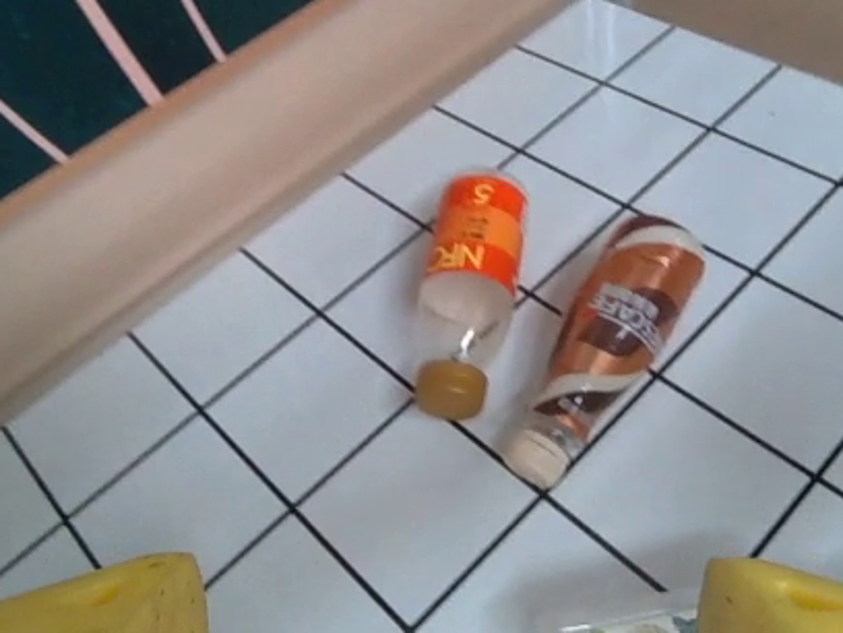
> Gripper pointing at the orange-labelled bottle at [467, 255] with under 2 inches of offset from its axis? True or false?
False
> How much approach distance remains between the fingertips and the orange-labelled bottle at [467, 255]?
14.7 inches
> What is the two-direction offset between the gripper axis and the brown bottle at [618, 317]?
Right 3.7 inches, down 5.2 inches
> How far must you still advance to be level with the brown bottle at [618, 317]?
12.7 inches
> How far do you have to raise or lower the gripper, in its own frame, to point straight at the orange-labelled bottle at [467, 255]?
Down 4.7 inches
